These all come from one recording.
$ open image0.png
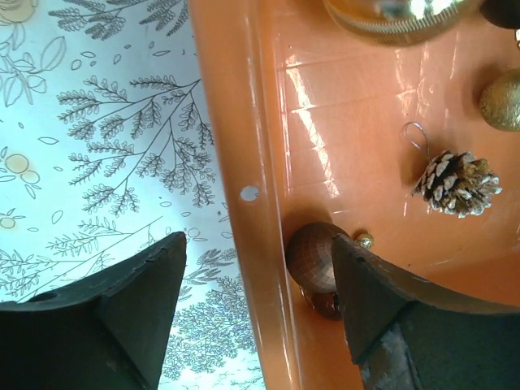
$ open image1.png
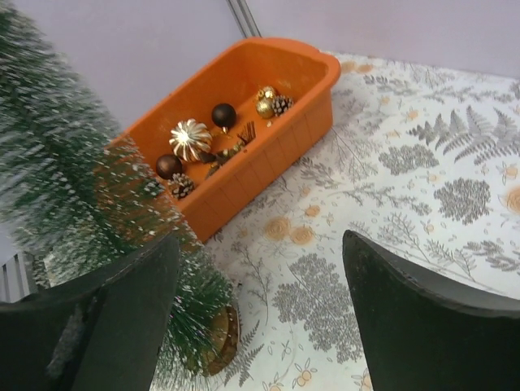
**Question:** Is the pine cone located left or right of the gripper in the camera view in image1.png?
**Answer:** left

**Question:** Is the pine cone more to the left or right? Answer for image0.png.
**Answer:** right

